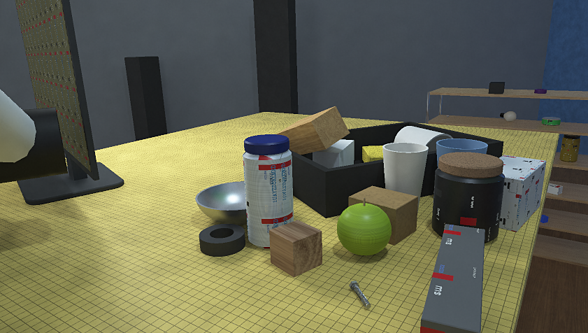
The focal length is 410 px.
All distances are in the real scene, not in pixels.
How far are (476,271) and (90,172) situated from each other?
0.54m

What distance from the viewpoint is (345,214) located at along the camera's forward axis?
0.51 m

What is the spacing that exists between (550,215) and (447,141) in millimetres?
2025

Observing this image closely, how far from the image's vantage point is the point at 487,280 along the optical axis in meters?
0.45

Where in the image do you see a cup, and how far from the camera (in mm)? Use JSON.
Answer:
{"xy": [405, 167], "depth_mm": 597}

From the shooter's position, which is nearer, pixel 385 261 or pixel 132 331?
pixel 132 331

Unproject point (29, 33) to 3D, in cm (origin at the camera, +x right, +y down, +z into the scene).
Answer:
(-55.9, -28.1, 86.6)

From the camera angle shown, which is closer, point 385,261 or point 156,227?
point 385,261

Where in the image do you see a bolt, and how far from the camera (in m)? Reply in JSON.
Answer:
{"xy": [359, 294], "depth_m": 0.426}

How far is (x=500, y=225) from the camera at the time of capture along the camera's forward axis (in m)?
0.58

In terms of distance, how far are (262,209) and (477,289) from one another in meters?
0.26

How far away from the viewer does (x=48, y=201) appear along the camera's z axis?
73.3cm

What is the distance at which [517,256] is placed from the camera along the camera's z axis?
1.654ft

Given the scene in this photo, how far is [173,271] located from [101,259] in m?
0.11

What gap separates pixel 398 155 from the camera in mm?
594

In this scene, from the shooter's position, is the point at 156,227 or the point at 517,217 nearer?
the point at 517,217

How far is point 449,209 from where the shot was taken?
0.53 meters

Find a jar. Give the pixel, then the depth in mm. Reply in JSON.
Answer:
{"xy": [468, 192], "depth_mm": 513}

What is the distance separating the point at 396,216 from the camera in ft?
1.73

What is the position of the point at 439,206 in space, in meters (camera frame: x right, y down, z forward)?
(0.194, 0.053, 0.547)
